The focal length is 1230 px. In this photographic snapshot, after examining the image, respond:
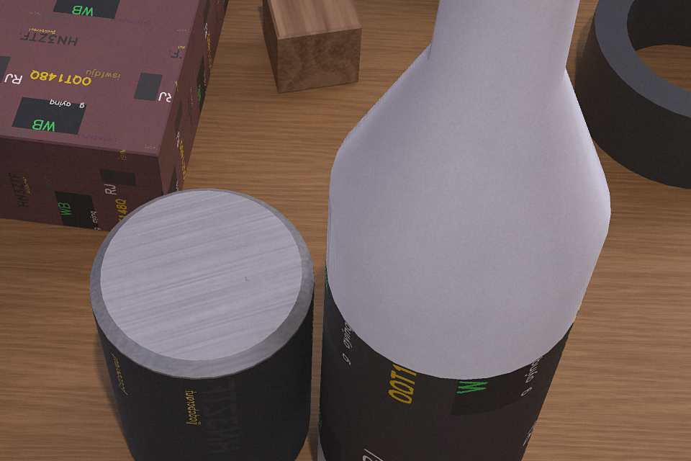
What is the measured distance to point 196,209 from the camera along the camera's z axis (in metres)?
0.417

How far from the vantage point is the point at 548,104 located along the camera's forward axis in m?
0.283

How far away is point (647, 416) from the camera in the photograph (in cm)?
50.1

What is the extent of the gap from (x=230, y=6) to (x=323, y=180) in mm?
119

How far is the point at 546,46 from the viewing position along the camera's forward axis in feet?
0.868

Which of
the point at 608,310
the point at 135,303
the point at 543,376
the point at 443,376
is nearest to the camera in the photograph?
the point at 443,376

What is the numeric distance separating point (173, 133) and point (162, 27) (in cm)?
4.8

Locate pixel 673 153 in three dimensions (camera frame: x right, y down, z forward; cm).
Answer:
(14.7, -3.5, 55.1)

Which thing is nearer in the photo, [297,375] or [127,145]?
[297,375]

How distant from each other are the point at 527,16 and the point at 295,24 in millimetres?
318

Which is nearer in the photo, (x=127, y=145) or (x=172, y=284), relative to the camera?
(x=172, y=284)

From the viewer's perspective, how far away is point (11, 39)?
1.719ft

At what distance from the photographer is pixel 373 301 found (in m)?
0.324

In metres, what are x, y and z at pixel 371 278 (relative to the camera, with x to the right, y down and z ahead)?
(0.007, 0.012, 0.317)

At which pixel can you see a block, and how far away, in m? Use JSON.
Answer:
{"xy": [312, 42], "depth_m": 0.566}

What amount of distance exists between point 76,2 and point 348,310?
0.851 feet

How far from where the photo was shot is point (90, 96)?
0.508 m

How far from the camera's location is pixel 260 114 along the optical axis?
584 millimetres
